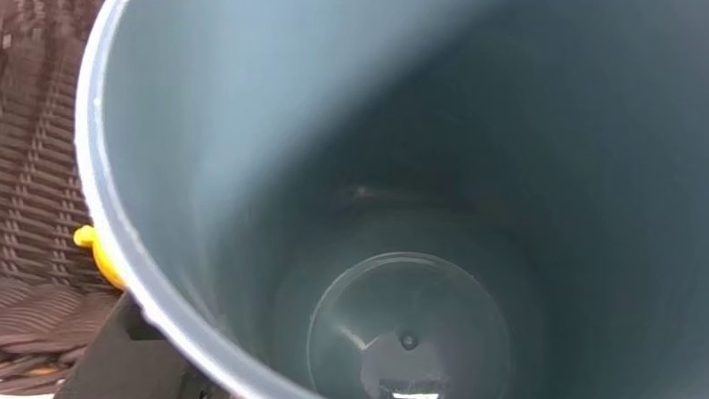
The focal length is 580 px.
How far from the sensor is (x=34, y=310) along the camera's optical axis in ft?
0.69

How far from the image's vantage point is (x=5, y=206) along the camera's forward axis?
0.847 ft

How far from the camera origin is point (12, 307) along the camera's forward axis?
210mm

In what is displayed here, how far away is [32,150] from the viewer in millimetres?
270

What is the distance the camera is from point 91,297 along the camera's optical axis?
249mm

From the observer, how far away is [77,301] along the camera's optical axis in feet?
0.77

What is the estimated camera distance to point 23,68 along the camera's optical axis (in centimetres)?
28.1

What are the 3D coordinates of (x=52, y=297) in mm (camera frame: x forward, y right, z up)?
(235, -122, -40)

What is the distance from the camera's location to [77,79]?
0.943 ft

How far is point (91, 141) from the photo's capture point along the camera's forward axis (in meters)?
0.07

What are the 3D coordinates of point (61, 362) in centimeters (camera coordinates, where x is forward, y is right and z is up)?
(16.9, -8.5, -4.7)
